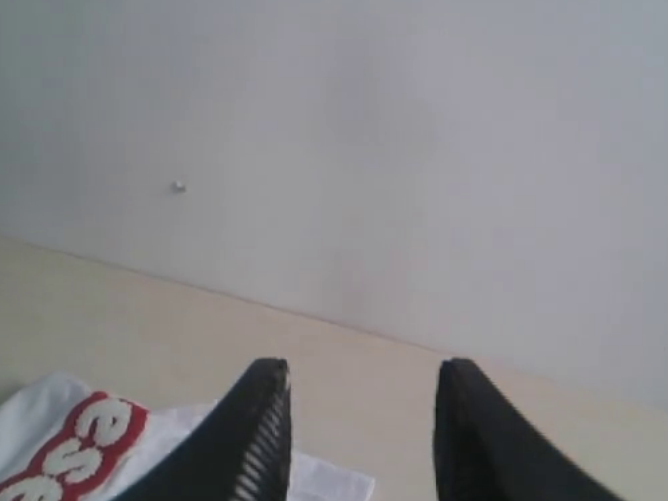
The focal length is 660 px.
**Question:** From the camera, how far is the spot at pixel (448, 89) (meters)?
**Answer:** Depth: 0.594 meters.

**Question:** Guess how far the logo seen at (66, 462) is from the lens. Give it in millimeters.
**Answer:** It's about 506 millimeters away.

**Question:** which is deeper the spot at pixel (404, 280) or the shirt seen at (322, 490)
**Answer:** It's the spot at pixel (404, 280).

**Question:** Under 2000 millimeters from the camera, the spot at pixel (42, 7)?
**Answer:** Yep

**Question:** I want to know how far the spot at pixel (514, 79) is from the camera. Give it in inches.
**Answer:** I'd estimate 22.4 inches.

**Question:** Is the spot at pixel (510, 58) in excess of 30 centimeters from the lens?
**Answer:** Yep

